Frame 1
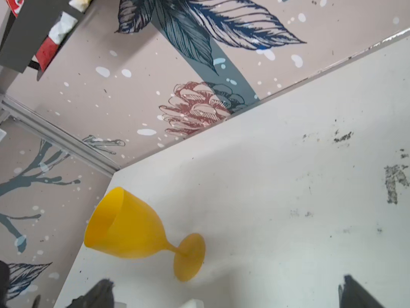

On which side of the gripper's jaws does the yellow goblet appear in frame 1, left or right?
left
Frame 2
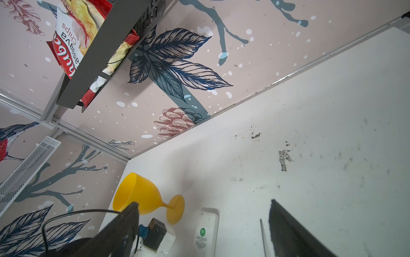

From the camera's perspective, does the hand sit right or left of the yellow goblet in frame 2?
right
